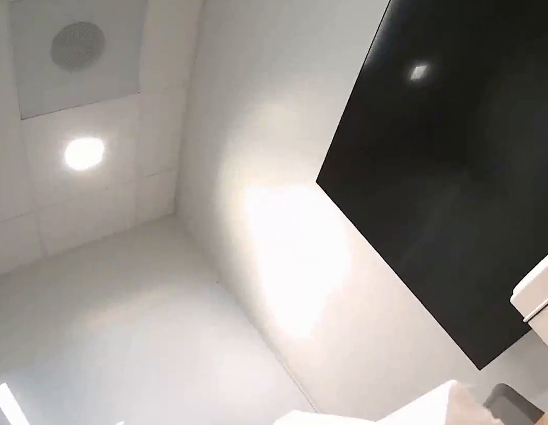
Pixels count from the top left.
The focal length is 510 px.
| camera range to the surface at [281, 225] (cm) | 257 |
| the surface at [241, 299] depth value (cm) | 319 |
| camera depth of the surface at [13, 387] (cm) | 263 |
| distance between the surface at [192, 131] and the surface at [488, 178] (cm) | 198 |
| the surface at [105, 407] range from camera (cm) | 266 |
